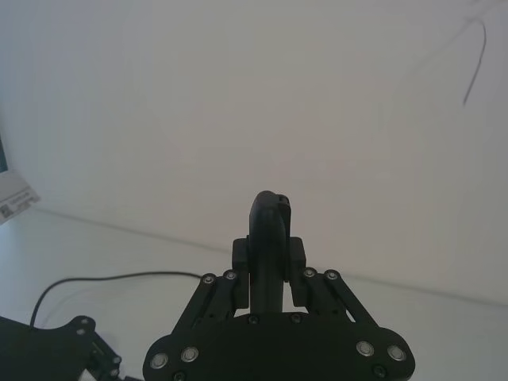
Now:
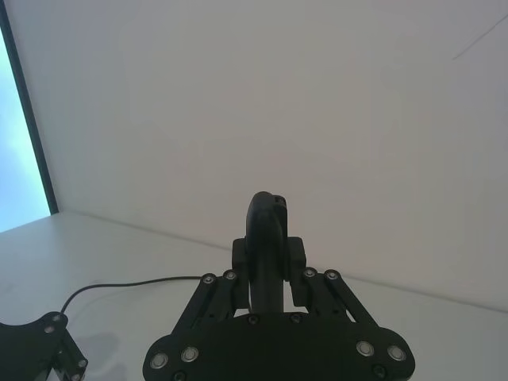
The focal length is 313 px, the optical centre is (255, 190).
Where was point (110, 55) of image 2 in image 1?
[89, 52]
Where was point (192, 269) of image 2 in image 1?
[171, 265]
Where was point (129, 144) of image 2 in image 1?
[105, 141]
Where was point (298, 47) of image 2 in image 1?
[275, 55]
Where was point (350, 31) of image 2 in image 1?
[323, 43]
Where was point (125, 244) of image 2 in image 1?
[99, 242]
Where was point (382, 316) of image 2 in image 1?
hidden
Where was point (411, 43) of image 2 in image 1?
[375, 57]
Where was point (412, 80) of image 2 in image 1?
[376, 90]
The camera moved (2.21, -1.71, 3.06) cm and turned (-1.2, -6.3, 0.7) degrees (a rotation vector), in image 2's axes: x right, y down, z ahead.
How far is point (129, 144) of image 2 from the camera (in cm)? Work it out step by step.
In image 1: (105, 141)
Lens distortion: small
Without the rotation = (105, 141) rotated by (1.2, 6.3, -0.7) degrees = (144, 138)
Disparity in x = 144 - 129 = 15 px
Pixels from centre = 144 - 255 = -111 px
Depth = (focal length × move right - pixels from centre × move ahead) / disparity = (313 × 2.21 - (-111) × 3.06) / 15 = (691.73 - (-339.66)) / 15 = 1031.39 / 15 = 68.8 cm
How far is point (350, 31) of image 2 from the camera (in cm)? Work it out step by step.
In image 1: (323, 43)
Lens distortion: small
Without the rotation = (323, 43) rotated by (1.2, 6.3, -0.7) degrees = (359, 29)
Disparity in x = 359 - 350 = 9 px, too small to triangulate
Depth ≈ 43.1 cm
